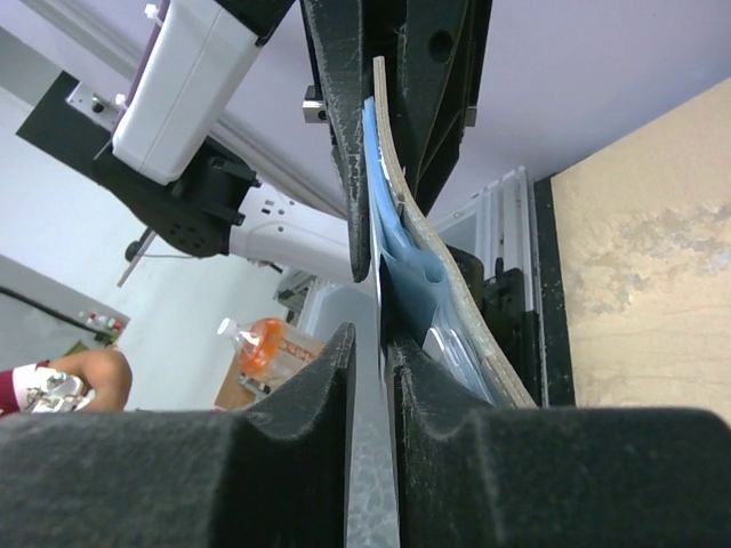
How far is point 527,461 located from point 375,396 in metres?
0.661

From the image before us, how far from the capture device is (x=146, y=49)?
1.024ft

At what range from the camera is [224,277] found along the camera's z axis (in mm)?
3005

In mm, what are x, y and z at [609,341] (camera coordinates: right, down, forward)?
(233, 61, 440)

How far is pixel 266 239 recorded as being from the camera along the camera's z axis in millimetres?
423

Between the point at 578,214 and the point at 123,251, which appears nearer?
the point at 578,214

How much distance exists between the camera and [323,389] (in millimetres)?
88

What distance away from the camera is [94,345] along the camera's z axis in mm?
2518

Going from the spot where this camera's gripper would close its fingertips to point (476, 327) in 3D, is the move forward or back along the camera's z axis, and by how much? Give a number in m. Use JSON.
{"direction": "back", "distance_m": 0.054}

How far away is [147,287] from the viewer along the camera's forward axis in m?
2.723

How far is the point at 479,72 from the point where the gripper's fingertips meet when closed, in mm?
123

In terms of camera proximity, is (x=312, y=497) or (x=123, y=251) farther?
(x=123, y=251)

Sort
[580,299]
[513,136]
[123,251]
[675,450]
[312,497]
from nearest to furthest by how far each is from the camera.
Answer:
[675,450] → [312,497] → [580,299] → [513,136] → [123,251]

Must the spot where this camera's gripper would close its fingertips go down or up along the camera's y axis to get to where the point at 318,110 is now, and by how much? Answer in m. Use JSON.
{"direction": "up", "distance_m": 0.094}

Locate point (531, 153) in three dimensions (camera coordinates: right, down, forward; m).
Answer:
(0.237, -0.189, 0.666)

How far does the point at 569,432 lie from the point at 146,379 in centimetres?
294.2

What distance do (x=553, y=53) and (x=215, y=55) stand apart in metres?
0.443

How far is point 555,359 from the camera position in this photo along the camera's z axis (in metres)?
0.479

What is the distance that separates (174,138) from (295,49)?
0.326 meters

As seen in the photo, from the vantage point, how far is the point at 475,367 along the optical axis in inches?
3.68

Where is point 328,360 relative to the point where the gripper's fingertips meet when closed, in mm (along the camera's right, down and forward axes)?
(-9, 3, -44)

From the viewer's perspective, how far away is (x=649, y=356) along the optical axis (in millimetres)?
402

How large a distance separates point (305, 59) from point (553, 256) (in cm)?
41.9

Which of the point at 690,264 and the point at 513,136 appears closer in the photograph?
the point at 690,264

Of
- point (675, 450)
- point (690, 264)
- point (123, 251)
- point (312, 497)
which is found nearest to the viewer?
point (675, 450)

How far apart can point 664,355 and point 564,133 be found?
363mm

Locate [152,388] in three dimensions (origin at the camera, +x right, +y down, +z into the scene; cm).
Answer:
(-128.8, 63.5, 259.8)
